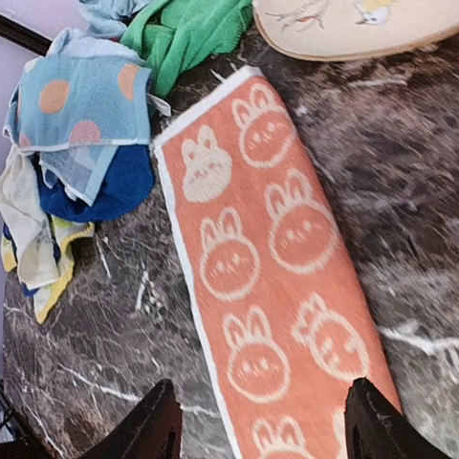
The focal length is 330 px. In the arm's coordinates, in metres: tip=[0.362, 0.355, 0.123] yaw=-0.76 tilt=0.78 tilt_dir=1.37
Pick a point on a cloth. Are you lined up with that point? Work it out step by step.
Cloth: at (288, 334)
Going straight down, the gripper lands at: (344, 346)
Gap right in the image ≈ -0.037 m
Gap up in the image ≈ 0.007 m
Image right, in the arm's axes = (cos(yaw), sin(yaw)) = (cos(-0.76), sin(-0.76)) = (0.725, -0.689)
Image up, in the arm's axes = (-sin(yaw), cos(yaw)) = (0.689, 0.725)
Move = gap right × image right + gap up × image up = -0.037 × (0.725, -0.689) + 0.007 × (0.689, 0.725) = (-0.022, 0.031) m
Target = tip + move = (0.362, 0.355) + (-0.022, 0.031) = (0.340, 0.386) m
Distance to move = √((-0.022)² + 0.031²) = 0.038 m
Lined up (within 0.02 m)? 0.038 ≥ 0.02, so no
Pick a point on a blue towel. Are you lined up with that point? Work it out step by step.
Blue towel: at (127, 185)
Going straight down, the gripper lands at: (344, 346)
Gap right in the image ≈ -0.208 m
Gap up in the image ≈ 0.138 m
Image right, in the arm's axes = (cos(yaw), sin(yaw)) = (cos(-0.76), sin(-0.76)) = (0.725, -0.689)
Image up, in the arm's axes = (-sin(yaw), cos(yaw)) = (0.689, 0.725)
Move = gap right × image right + gap up × image up = -0.208 × (0.725, -0.689) + 0.138 × (0.689, 0.725) = (-0.056, 0.243) m
Target = tip + move = (0.362, 0.355) + (-0.056, 0.243) = (0.306, 0.598) m
Distance to move = √((-0.056)² + 0.243²) = 0.249 m
Lined up (within 0.02 m)? 0.249 ≥ 0.02, so no
